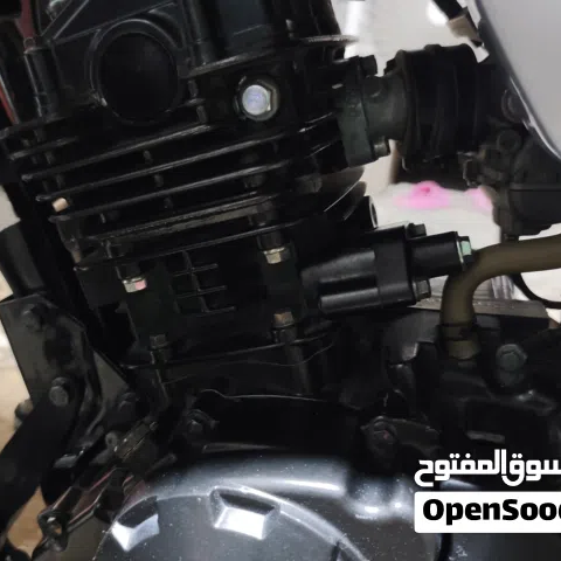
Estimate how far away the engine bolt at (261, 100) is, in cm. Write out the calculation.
Endpoints: (258, 80), (258, 120)
Real size ≈ 2.1 cm
Size in the image = 120 - 80 = 40 px
Focal length ≈ 660 px
Depth = focal length × real size / size in the image = 660 × 2.1 / 40 = 34.6 cm
